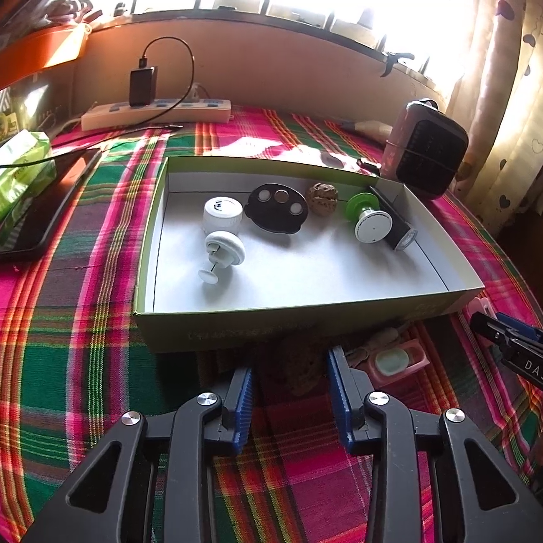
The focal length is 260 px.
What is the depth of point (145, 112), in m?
0.275
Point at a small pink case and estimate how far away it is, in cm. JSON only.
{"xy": [396, 361], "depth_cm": 12.3}
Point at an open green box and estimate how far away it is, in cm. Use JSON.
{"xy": [289, 326], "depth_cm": 12.1}
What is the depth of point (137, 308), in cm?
8.8
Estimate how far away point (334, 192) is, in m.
0.204
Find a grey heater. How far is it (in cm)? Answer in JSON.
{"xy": [427, 148], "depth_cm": 26.9}
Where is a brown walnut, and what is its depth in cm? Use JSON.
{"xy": [291, 369], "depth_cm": 11.4}
